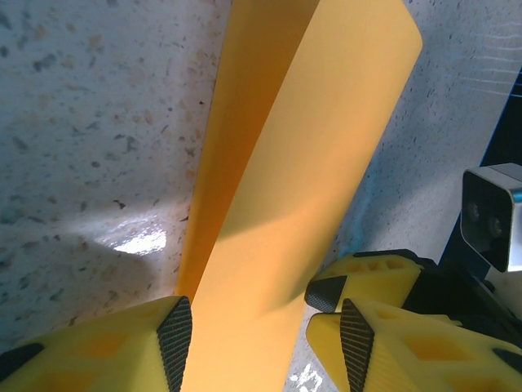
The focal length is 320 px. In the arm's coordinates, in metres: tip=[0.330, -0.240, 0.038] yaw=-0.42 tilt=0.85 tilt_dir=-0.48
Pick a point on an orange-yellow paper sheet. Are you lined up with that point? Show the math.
Orange-yellow paper sheet: pixel (311, 149)
Spot straight below the gripper: (214, 275)
Offset right in the picture: about 0.047 m
Offset up in the picture: about 0.032 m
Picture right, in the arm's axes = (cos(yaw), sin(yaw)) = (cos(-0.42), sin(-0.42)) = (0.913, -0.408)
Picture up, in the arm's axes = (-sin(yaw), cos(yaw)) = (0.408, 0.913)
Move = offset right * picture right + offset up * picture up = 0.047 * (0.913, -0.408) + 0.032 * (0.408, 0.913) = (0.056, 0.010) m
New position = tip + move = (0.330, -0.240) + (0.056, 0.010) = (0.386, -0.230) m
Length of the move = sqrt(0.056^2 + 0.010^2) = 0.057 m
Lined up (within 0.02 m)? 0.057 >= 0.02, so no
